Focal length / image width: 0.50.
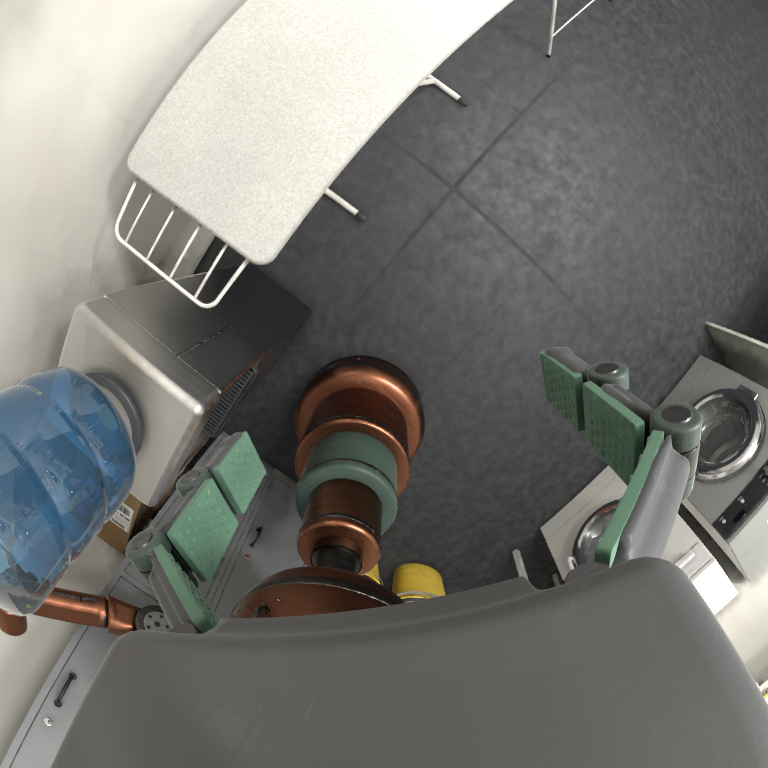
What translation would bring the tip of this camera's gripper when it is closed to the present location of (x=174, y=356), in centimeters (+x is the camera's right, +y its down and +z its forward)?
(-38.8, -6.5, 45.8)

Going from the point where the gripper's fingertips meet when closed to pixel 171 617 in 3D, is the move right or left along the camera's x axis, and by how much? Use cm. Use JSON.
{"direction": "left", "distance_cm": 6.1}

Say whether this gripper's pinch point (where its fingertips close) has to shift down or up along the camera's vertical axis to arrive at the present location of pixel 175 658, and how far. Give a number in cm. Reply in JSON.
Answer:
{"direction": "down", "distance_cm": 2.6}

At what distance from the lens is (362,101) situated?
19.47 inches

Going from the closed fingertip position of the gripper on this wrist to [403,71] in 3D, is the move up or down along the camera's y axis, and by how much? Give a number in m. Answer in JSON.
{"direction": "up", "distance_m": 0.519}

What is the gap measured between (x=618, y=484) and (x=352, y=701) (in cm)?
197.6

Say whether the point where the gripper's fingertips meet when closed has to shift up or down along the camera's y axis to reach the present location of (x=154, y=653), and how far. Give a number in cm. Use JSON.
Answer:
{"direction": "down", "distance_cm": 2.7}

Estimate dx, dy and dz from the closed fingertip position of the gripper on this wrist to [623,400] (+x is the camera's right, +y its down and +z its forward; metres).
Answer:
(0.068, -0.010, -0.069)

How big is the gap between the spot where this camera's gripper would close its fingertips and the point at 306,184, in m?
0.52

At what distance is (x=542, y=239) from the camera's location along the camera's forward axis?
4.498 feet

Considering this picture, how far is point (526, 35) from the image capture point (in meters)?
1.04

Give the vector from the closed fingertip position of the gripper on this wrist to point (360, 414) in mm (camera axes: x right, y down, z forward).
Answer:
(-78, 80, 1015)

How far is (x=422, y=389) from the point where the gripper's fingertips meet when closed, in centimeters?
144.6

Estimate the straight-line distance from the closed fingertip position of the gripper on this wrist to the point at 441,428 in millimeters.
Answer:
1532

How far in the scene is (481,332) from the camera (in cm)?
151.5

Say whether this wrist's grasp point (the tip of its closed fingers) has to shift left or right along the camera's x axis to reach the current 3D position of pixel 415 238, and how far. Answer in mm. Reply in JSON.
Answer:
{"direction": "right", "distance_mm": 116}

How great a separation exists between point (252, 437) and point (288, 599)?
4.206ft

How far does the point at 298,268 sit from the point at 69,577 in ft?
5.07

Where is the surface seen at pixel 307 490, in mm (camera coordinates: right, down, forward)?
(-211, 294, 1014)

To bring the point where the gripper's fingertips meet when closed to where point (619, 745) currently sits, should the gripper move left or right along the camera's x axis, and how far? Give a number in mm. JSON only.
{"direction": "right", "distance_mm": 16}
